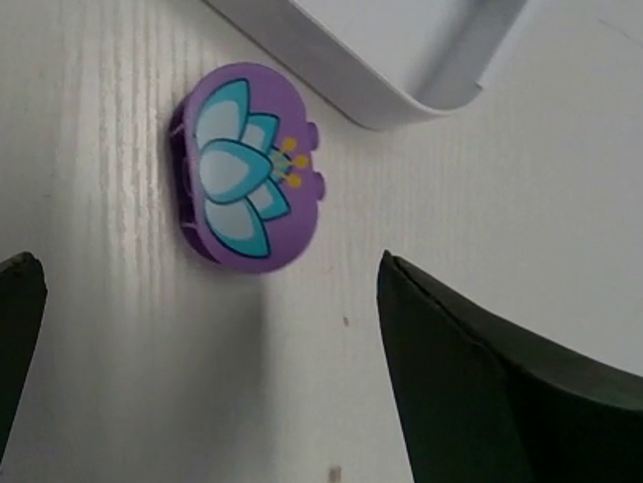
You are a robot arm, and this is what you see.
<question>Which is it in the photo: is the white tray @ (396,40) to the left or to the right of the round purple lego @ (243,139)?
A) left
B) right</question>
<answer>B) right</answer>
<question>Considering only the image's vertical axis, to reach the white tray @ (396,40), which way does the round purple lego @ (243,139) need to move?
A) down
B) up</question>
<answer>B) up</answer>
